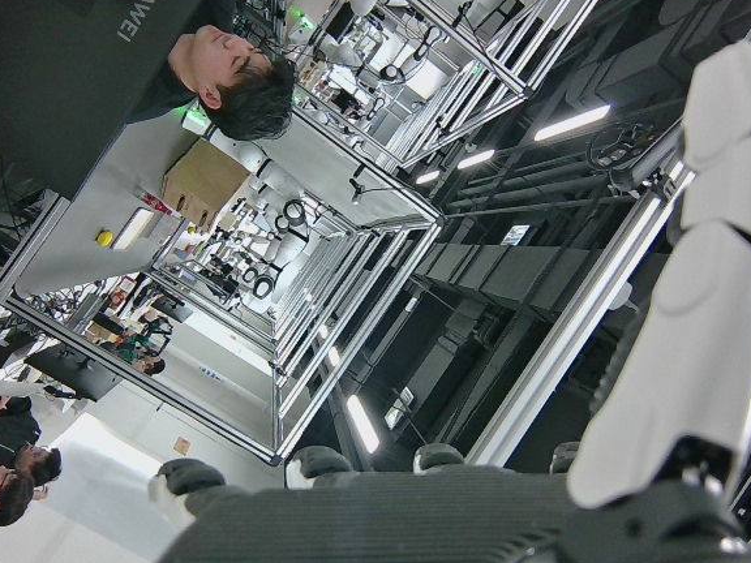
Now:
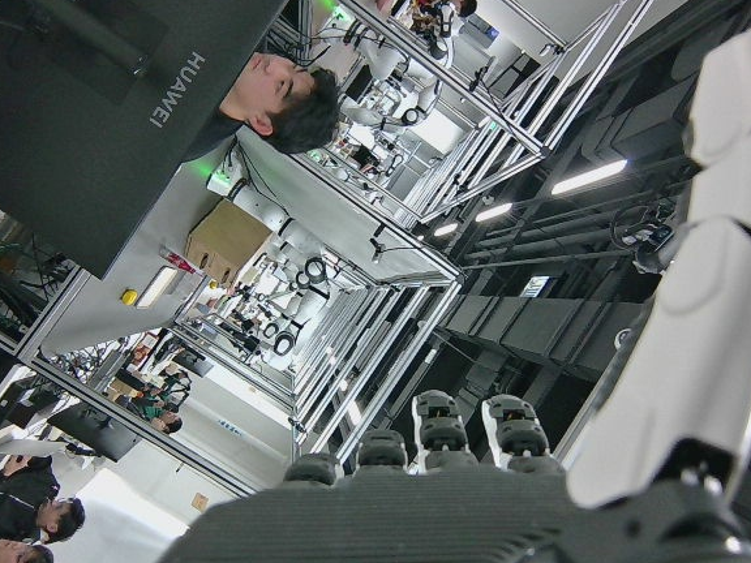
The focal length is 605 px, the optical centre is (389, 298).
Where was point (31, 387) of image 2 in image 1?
[7, 327]
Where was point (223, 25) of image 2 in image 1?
out of view
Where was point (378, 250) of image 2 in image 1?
[358, 192]
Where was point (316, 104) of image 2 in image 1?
moved
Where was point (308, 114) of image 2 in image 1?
moved
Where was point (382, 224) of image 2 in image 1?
[362, 164]
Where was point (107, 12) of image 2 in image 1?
out of view
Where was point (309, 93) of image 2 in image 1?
moved
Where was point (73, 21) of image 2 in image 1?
out of view
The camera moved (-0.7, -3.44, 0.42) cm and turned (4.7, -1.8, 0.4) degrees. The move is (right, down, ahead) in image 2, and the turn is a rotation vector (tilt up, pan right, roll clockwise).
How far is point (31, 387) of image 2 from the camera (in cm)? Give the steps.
Same point in image 1: (7, 327)
Lens distortion: small
With the camera's turn undone = (7, 327) rotated by (-4.7, 1.8, -0.4) degrees = (31, 379)
Shift in y = 379 - 387 = -8 px, too small to triangulate
Estimated depth: about 223.8 cm
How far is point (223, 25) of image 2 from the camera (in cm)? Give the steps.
Same point in image 1: out of view, so can't triangulate
Estimated depth: about 77.4 cm
